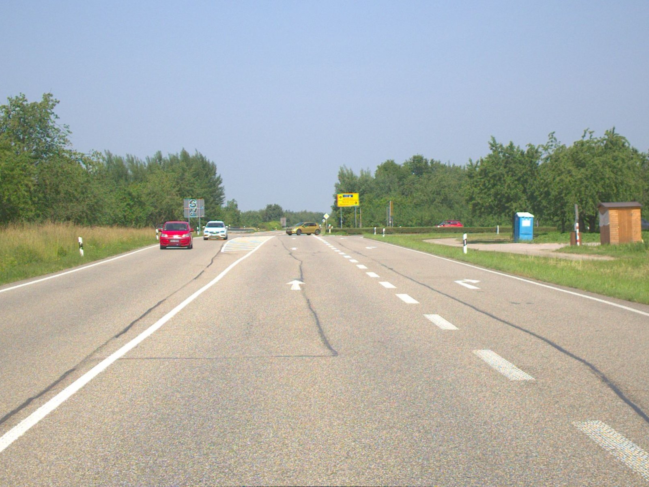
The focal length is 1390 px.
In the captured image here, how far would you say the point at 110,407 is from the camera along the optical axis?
11.7 metres

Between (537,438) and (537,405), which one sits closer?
(537,438)

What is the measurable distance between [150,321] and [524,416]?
11.5m

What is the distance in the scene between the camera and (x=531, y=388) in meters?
12.9

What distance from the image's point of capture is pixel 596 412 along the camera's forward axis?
1127cm

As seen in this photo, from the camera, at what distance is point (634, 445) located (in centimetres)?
965

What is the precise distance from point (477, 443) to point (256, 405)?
2654mm

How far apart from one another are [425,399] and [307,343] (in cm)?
554

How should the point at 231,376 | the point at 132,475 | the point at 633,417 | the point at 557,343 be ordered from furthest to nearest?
1. the point at 557,343
2. the point at 231,376
3. the point at 633,417
4. the point at 132,475

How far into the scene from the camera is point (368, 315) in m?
23.0

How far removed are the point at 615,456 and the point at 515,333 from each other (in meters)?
9.82

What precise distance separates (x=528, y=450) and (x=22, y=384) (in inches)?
231

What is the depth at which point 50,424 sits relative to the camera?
10748mm

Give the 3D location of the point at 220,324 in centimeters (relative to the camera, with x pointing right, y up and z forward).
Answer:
(-157, -122, 2102)

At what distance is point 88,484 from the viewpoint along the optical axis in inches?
325

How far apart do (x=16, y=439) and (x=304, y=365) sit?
5368 mm

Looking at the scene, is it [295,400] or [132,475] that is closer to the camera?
[132,475]

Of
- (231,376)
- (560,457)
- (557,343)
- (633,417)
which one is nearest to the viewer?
(560,457)

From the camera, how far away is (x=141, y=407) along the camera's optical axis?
11736 mm

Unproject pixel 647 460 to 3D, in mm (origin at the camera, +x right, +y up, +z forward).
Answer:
(2093, -1396, 9041)

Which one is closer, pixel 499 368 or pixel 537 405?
pixel 537 405

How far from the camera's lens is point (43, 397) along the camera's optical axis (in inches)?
489

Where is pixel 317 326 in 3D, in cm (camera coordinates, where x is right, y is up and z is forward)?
(-11, -122, 2048)
